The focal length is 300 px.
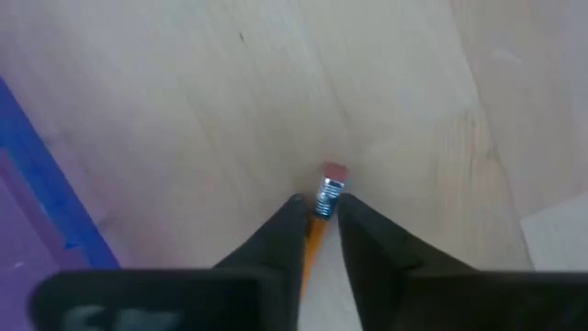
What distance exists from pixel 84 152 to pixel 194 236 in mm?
46

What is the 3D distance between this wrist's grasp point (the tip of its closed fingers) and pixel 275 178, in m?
0.024

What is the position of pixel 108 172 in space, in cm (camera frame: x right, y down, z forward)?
(-6.2, 0.2, 9.8)

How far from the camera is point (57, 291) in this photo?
0.111ft

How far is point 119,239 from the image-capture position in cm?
10.3

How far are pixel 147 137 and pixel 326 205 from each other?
6.3cm

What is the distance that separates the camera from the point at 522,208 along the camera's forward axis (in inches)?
4.10

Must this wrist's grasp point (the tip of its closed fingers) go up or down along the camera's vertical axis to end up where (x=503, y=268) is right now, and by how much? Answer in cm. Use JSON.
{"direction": "down", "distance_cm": 1.9}

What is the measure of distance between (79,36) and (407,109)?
0.348ft

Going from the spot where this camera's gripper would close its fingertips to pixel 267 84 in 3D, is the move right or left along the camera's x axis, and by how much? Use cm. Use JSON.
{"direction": "left", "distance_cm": 1.9}

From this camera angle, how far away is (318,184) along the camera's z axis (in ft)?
0.331

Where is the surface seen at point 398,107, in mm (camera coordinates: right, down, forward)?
(34, -19, 97)

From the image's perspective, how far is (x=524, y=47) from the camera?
0.095 metres

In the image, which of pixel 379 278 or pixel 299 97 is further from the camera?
pixel 299 97

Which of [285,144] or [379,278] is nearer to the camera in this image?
[379,278]

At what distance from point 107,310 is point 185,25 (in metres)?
0.083

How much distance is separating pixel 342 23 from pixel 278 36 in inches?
0.79

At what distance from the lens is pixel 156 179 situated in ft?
0.326

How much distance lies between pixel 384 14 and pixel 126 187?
0.101 meters

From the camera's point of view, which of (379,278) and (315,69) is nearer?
(379,278)

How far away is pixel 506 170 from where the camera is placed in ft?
0.333

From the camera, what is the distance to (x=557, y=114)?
0.324 ft

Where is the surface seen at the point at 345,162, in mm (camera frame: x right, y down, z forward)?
(18, -1, 100)

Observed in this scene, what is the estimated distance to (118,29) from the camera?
0.298ft

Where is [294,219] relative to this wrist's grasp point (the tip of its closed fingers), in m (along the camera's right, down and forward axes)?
(-0.010, -0.003, -0.025)
